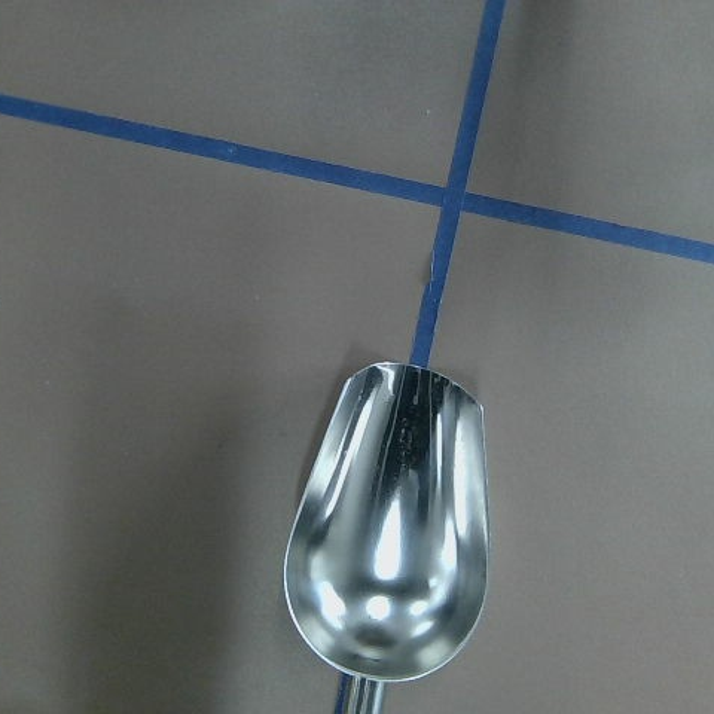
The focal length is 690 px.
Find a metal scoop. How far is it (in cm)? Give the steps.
Position in the image: (386, 557)
Opposite edges: (386, 363), (386, 682)
Size in the image = 682 - 363 = 319 px
Physical size ≈ 15.2 cm
Distance from the camera = focal length · physical size / size in the image = 690 · 15.2 / 319 = 32.9 cm
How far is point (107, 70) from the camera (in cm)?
35.4
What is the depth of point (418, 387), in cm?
35.0
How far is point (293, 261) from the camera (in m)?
0.359
